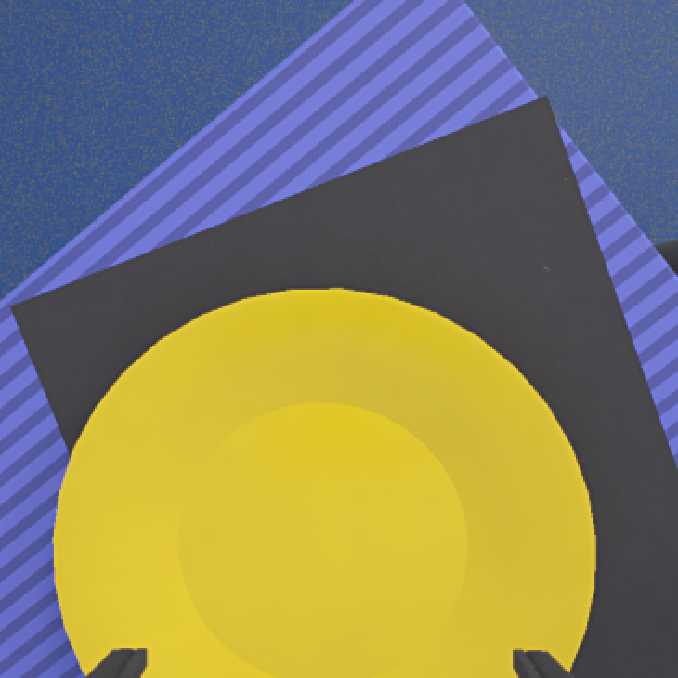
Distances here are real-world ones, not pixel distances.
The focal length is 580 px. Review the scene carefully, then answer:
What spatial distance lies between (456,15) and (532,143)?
5.8 cm

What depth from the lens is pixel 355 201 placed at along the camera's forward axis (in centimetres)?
23.8

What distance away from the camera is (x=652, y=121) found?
0.92 meters

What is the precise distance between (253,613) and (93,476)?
0.284 feet

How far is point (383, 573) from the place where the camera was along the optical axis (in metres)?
0.24

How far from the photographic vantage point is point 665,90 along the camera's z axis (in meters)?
0.92

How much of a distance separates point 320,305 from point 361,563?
10.7 cm

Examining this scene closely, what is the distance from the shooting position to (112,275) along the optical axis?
239 mm

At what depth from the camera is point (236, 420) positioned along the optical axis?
23.5cm

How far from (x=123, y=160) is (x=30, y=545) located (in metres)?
0.80

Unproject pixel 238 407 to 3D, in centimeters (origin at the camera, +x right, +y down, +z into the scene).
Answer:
(-4.1, 2.8, 23.3)

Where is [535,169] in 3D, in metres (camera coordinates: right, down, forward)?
(0.078, -0.067, 0.237)

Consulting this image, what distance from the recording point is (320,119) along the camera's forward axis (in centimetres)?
23.8

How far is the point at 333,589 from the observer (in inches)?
9.31
